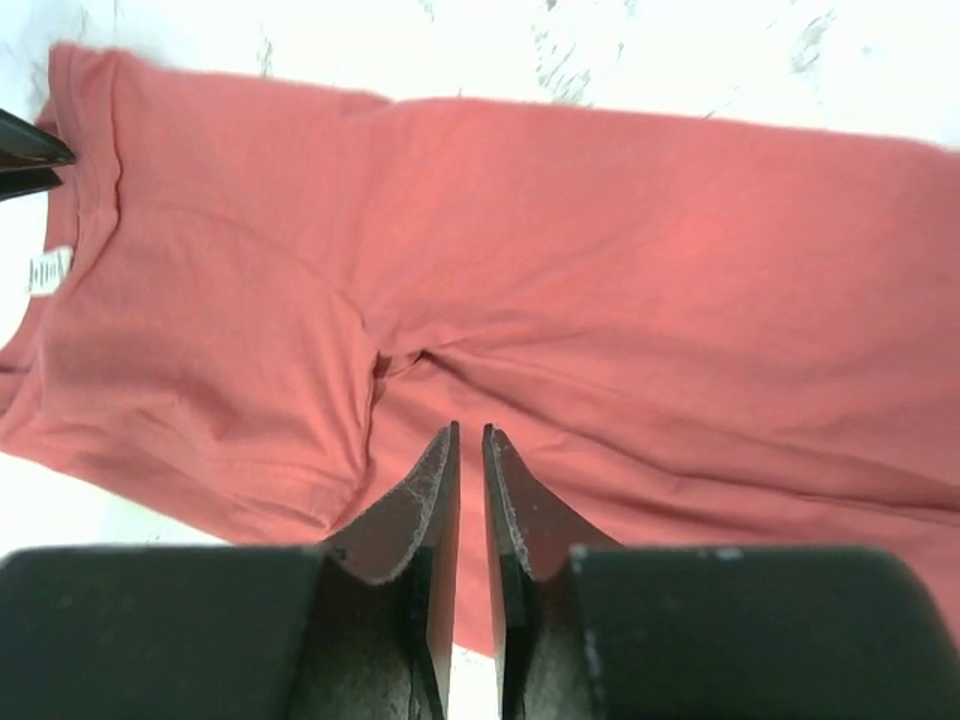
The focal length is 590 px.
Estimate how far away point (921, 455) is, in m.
0.216
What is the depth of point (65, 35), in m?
0.358
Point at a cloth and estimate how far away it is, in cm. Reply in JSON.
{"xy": [701, 314], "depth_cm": 24.1}
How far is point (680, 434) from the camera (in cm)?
24.1
